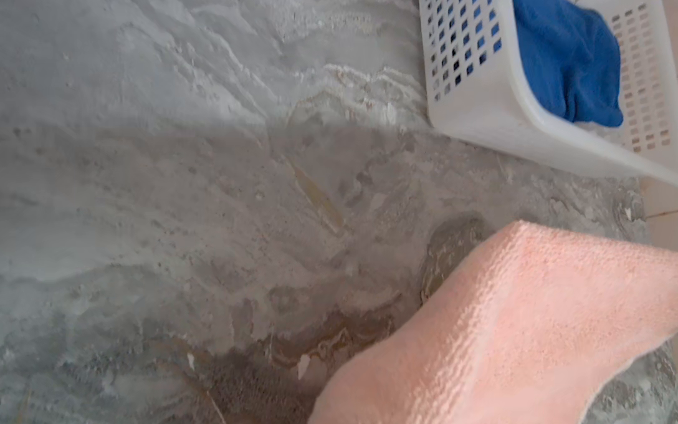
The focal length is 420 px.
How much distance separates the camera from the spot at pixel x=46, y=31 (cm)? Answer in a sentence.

The spot at pixel x=46, y=31 appears at a camera distance of 20.8 cm.

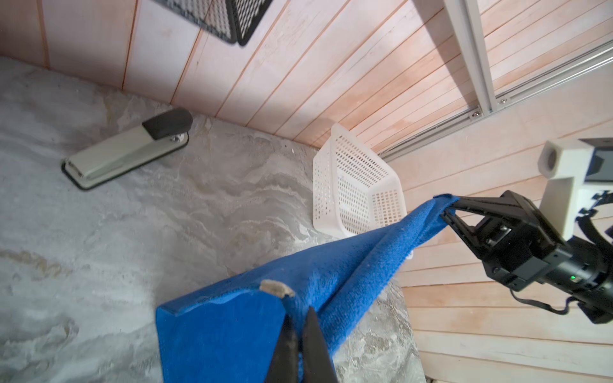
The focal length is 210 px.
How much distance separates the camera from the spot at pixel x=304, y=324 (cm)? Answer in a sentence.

The spot at pixel x=304, y=324 appears at a camera distance of 8.2 cm.

